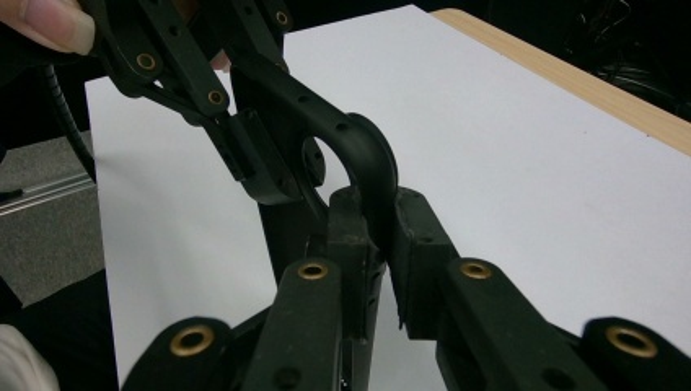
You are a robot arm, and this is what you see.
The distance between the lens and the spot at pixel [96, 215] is 108.6 cm.
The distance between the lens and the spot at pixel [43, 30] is 10.1 cm.
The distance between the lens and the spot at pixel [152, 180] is 32.5 cm.
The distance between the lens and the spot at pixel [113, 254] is 27.2 cm.
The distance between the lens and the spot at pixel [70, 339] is 30.3 cm.
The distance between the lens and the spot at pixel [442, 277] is 7.3 cm.
